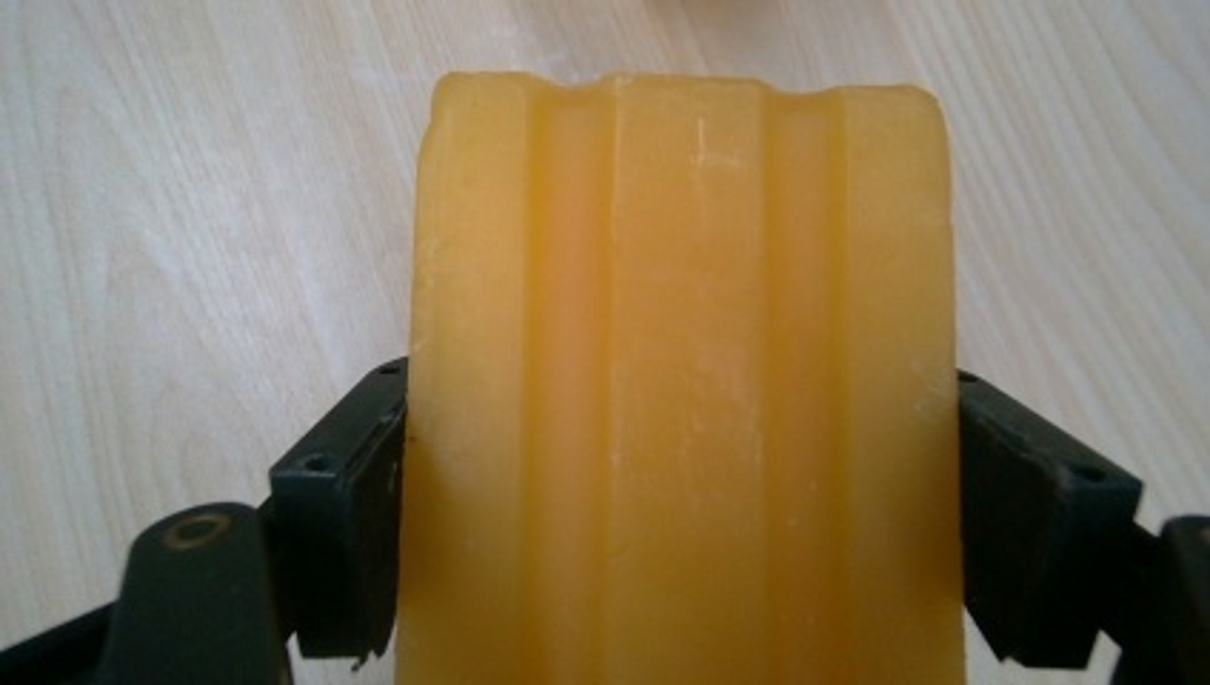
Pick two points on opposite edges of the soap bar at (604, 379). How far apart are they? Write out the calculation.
Physical size ~ 6.7 cm
Edges: (412, 377), (954, 384)
Size in pixels = sqrt((954 - 412)**2 + (384 - 377)**2) = 542 px
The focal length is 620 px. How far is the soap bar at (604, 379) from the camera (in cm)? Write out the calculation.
Depth = focal length * physical size / size in pixels = 620 * 6.7 / 542 = 7.7 cm
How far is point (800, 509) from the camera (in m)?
0.074
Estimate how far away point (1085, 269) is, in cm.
18.1
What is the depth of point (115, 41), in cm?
16.1
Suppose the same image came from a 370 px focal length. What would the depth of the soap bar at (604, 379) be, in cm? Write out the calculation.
Depth = focal length * physical size / size in pixels = 370 * 6.7 / 542 = 4.6 cm
